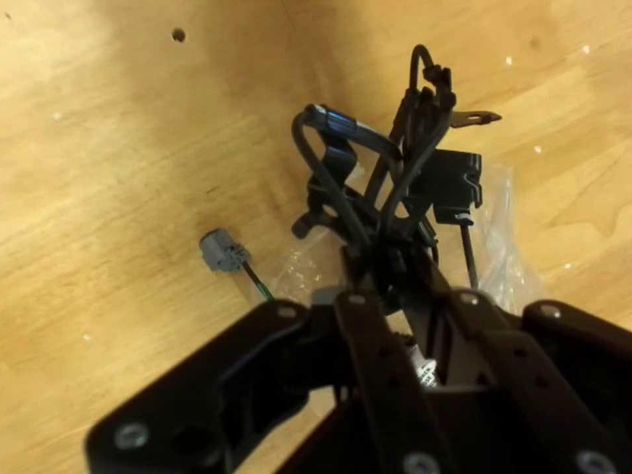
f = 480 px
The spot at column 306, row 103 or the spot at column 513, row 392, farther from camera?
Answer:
the spot at column 306, row 103
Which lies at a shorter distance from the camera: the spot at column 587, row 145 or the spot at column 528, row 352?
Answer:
the spot at column 528, row 352
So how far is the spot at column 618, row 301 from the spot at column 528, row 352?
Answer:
16.3 in
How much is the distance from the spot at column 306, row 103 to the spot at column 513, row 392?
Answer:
12.3 in
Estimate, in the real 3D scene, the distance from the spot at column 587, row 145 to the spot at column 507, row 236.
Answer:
4.1 in
